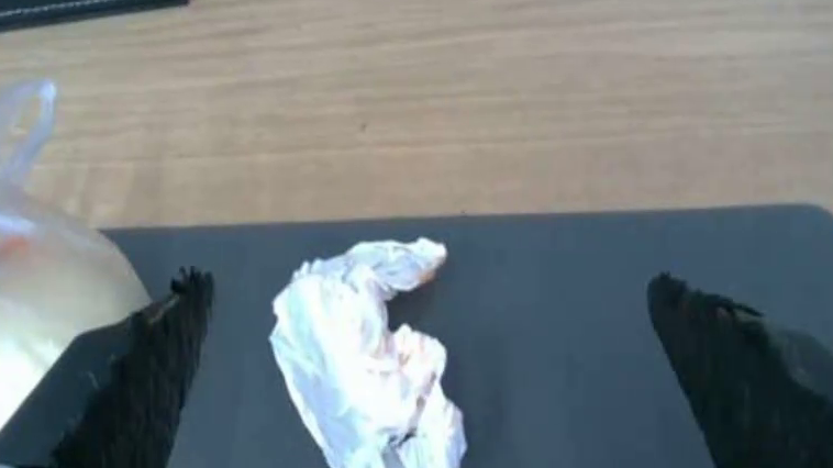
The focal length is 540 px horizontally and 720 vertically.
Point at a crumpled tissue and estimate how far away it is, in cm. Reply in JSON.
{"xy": [373, 386], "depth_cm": 19.8}
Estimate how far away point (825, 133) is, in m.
0.291
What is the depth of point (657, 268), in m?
0.240
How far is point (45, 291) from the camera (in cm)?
16.3
